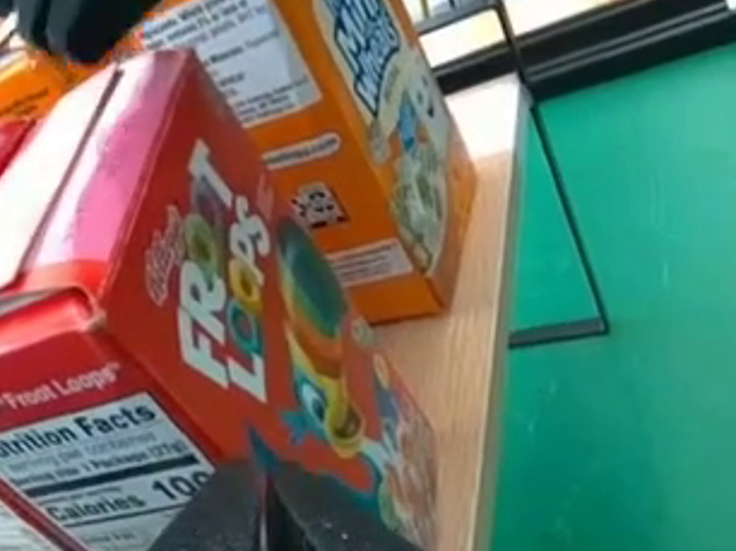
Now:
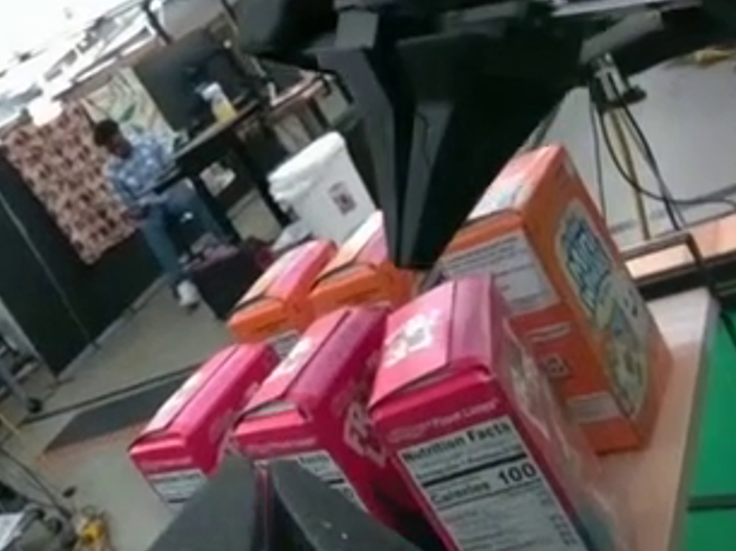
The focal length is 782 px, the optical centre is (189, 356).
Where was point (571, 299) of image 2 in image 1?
[341, 94]
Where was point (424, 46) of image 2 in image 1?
out of view
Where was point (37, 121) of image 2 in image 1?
out of view
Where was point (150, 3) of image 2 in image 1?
out of view
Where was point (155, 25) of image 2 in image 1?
out of view
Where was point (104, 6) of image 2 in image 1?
out of view
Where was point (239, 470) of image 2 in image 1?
on the gripper
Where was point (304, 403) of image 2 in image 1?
out of view
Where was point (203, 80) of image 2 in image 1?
out of view
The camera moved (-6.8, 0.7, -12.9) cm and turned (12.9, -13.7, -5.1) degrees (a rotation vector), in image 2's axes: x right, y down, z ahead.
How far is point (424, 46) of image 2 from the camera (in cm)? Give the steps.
Match in image 1: out of view, so can't triangulate
Depth ≈ 23.4 cm
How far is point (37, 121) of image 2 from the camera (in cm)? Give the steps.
Match in image 1: out of view, so can't triangulate
Depth ≈ 537.1 cm
